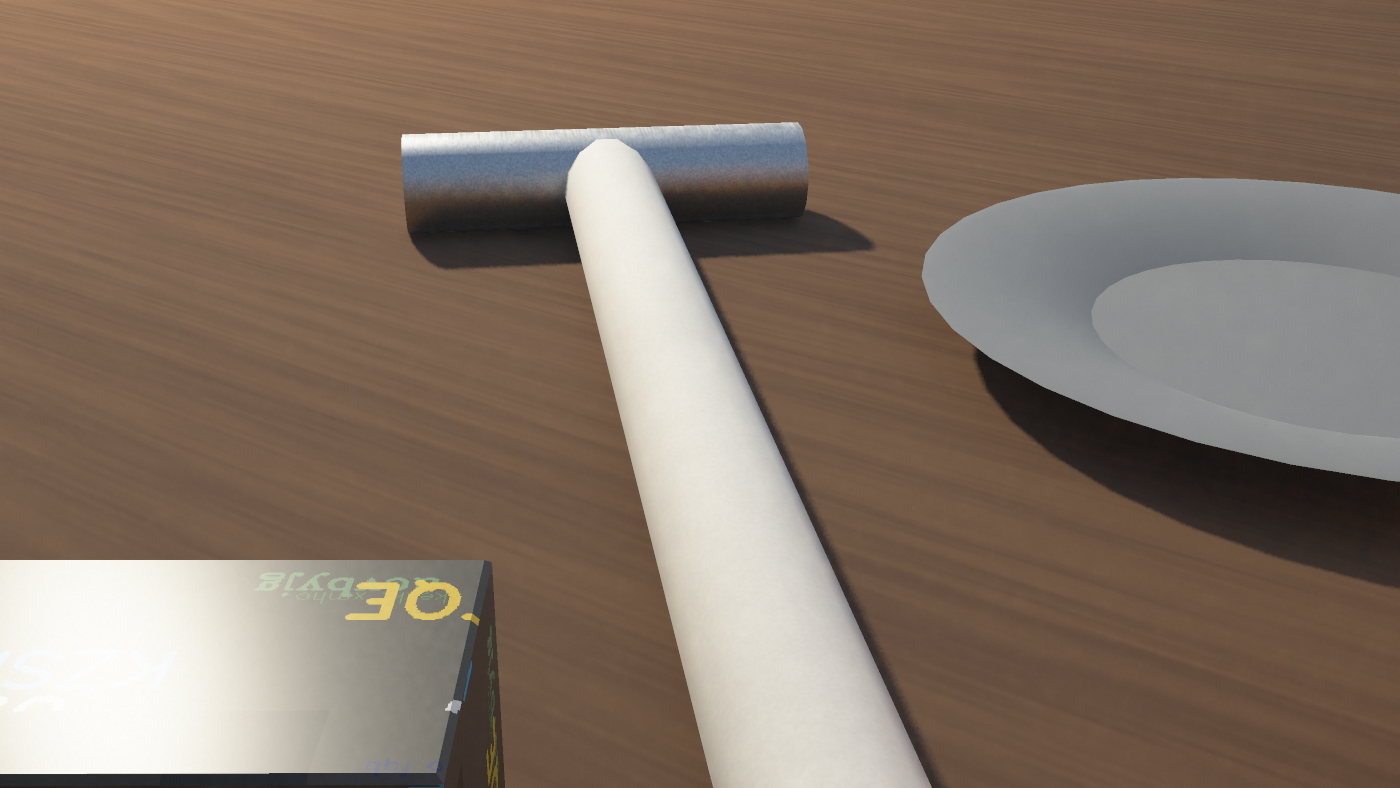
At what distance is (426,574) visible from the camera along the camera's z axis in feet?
0.576

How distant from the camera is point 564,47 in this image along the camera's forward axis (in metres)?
0.635

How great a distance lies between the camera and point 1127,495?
272 millimetres

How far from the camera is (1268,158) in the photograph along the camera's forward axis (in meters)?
0.483

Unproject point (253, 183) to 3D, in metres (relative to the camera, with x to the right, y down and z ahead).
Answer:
(-0.136, -0.064, 0.447)

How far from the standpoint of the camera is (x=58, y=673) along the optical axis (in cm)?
15.7

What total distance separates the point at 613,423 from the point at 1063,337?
0.099 meters

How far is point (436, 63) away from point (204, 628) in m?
0.471

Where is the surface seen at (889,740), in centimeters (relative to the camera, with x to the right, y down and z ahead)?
(2.2, 4.0, 16.9)

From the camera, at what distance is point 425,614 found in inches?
6.61

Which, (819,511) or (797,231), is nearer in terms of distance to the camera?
(819,511)

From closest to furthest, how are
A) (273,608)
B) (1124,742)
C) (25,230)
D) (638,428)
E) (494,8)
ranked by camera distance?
(273,608) → (1124,742) → (638,428) → (25,230) → (494,8)

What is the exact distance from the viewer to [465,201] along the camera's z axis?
393 millimetres

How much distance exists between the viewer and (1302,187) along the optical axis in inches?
15.94

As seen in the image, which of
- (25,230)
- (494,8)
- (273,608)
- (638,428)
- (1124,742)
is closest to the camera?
(273,608)

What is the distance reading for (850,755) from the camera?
0.535ft

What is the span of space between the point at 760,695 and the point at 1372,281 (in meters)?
0.257

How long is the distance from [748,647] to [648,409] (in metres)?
0.076

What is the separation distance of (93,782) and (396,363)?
18.8cm

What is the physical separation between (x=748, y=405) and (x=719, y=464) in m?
0.027

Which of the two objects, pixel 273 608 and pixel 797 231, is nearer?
pixel 273 608

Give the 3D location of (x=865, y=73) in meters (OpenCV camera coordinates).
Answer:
(0.067, -0.130, 0.594)
